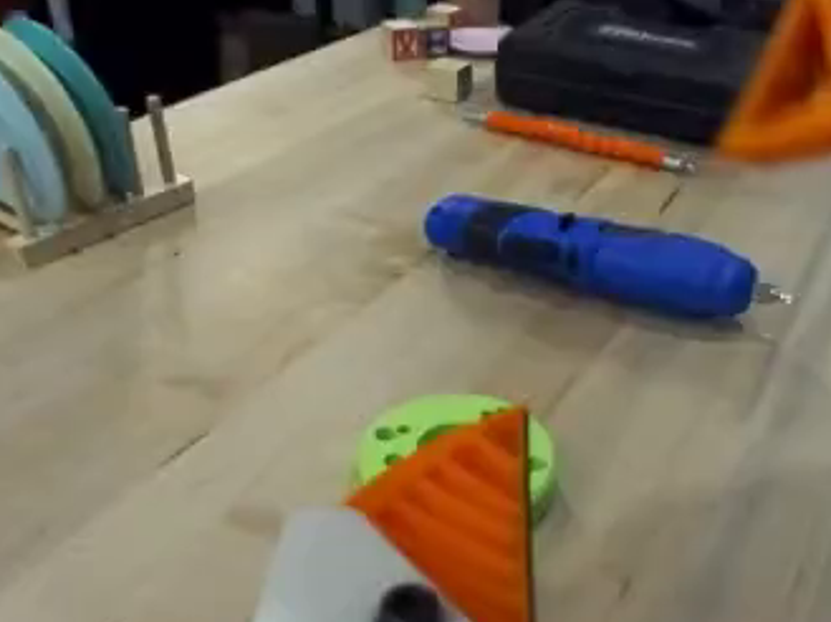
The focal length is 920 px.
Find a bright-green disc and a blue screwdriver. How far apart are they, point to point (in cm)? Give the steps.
Bright-green disc: at (433, 408), depth ≈ 43.3 cm
Blue screwdriver: at (670, 271), depth ≈ 52.7 cm
Gap across the image ≈ 14.8 cm
Depth gap = 52.7 - 43.3 = 9.4 cm
Total distance = sqrt(gap across the image^2 + depth gap^2) = sqrt(14.8^2 + 9.4^2) = 17.5 cm
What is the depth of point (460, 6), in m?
1.001
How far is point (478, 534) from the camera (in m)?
0.157
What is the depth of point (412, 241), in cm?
61.0
